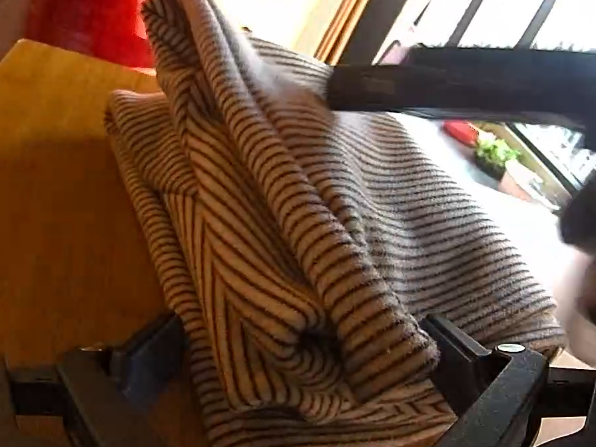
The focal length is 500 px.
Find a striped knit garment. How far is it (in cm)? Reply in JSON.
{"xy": [302, 231], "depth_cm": 12.4}
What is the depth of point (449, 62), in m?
0.13
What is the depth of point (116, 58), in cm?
45.4
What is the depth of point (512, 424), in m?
0.07
